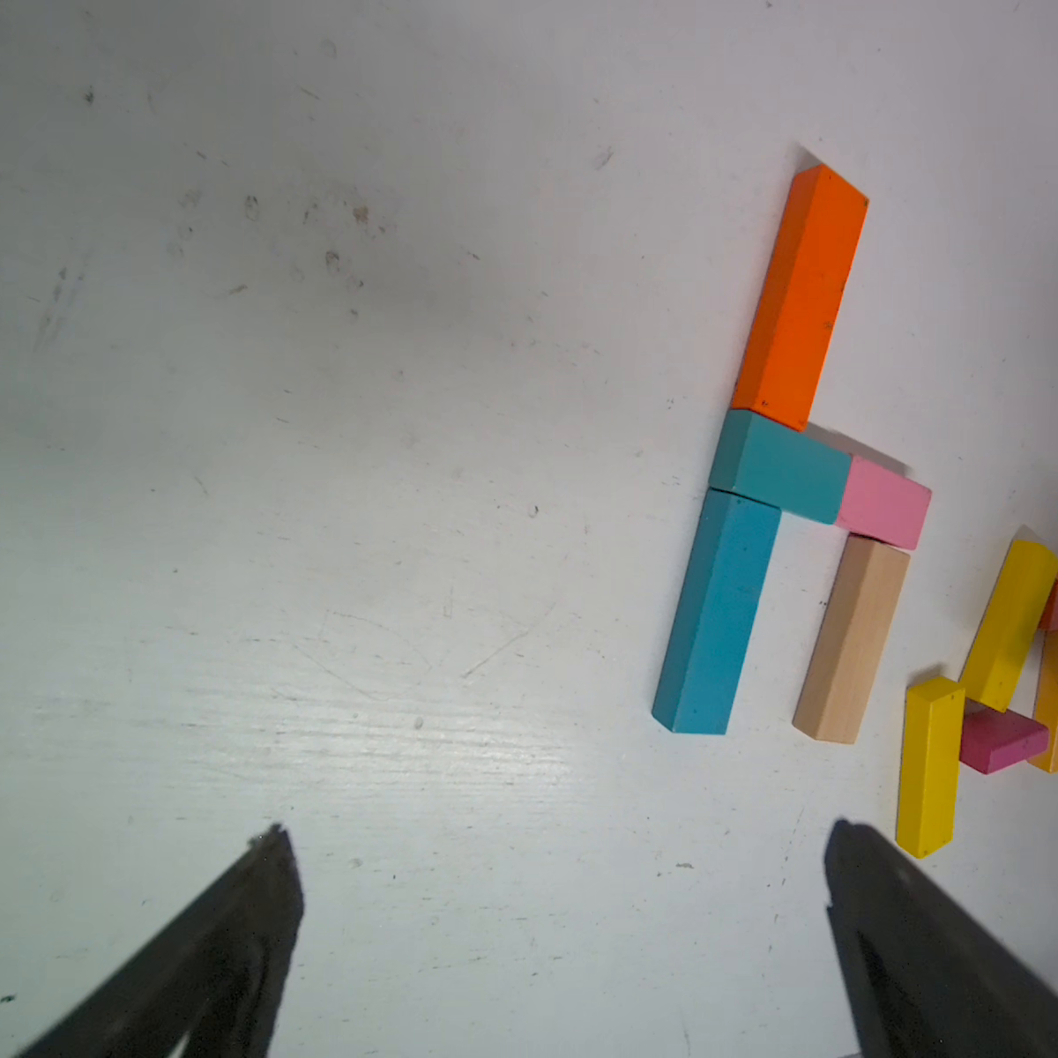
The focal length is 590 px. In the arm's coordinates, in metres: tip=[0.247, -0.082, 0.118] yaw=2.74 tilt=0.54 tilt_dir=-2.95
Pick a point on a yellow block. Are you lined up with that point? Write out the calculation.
Yellow block: at (1002, 641)
Spot straight below the gripper: (422, 632)
Offset right in the image ≈ 0.314 m
Offset up in the image ≈ -0.053 m
Image right, in the arm's axes = (cos(yaw), sin(yaw)) = (cos(2.74), sin(2.74)) = (-0.920, 0.391)
Image up, in the arm's axes = (-sin(yaw), cos(yaw)) = (-0.391, -0.920)
Move = offset right · image right + offset up · image up = 0.314 · (-0.920, 0.391) + (-0.053) · (-0.391, -0.920) = (-0.268, 0.172) m
Goal = tip + move = (0.247, -0.082) + (-0.268, 0.172) = (-0.021, 0.090) m
Distance to move = √((-0.268)² + 0.172²) = 0.318 m
Lined up (within 0.02 m)? 0.318 ≥ 0.02, so no
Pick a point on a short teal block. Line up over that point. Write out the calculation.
Short teal block: at (738, 523)
Spot straight below the gripper: (422, 632)
Offset right in the image ≈ 0.119 m
Offset up in the image ≈ 0.025 m
Image right, in the arm's axes = (cos(yaw), sin(yaw)) = (cos(2.74), sin(2.74)) = (-0.920, 0.391)
Image up, in the arm's axes = (-sin(yaw), cos(yaw)) = (-0.391, -0.920)
Move = offset right · image right + offset up · image up = 0.119 · (-0.920, 0.391) + 0.025 · (-0.391, -0.920) = (-0.119, 0.024) m
Goal = tip + move = (0.247, -0.082) + (-0.119, 0.024) = (0.128, -0.058) m
Distance to move = √((-0.119)² + 0.024²) = 0.121 m
Lined up already (within 0.02 m)? 0.121 ≥ 0.02, so no
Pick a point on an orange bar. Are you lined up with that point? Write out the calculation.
Orange bar: at (826, 207)
Spot straight below the gripper: (422, 632)
Offset right in the image ≈ 0.154 m
Offset up in the image ≈ 0.136 m
Image right, in the arm's axes = (cos(yaw), sin(yaw)) = (cos(2.74), sin(2.74)) = (-0.920, 0.391)
Image up, in the arm's axes = (-sin(yaw), cos(yaw)) = (-0.391, -0.920)
Move = offset right · image right + offset up · image up = 0.154 · (-0.920, 0.391) + 0.136 · (-0.391, -0.920) = (-0.195, -0.065) m
Goal = tip + move = (0.247, -0.082) + (-0.195, -0.065) = (0.052, -0.147) m
Distance to move = √((-0.195)² + (-0.065)²) = 0.206 m
Lined up (within 0.02 m)? 0.206 ≥ 0.02, so no
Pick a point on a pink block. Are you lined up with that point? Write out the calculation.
Pink block: at (885, 504)
Spot straight below the gripper: (422, 632)
Offset right in the image ≈ 0.203 m
Offset up in the image ≈ 0.026 m
Image right, in the arm's axes = (cos(yaw), sin(yaw)) = (cos(2.74), sin(2.74)) = (-0.920, 0.391)
Image up, in the arm's axes = (-sin(yaw), cos(yaw)) = (-0.391, -0.920)
Move = offset right · image right + offset up · image up = 0.203 · (-0.920, 0.391) + 0.026 · (-0.391, -0.920) = (-0.197, 0.055) m
Goal = tip + move = (0.247, -0.082) + (-0.197, 0.055) = (0.050, -0.027) m
Distance to move = √((-0.197)² + 0.055²) = 0.205 m
Lined up (within 0.02 m)? 0.205 ≥ 0.02, so no
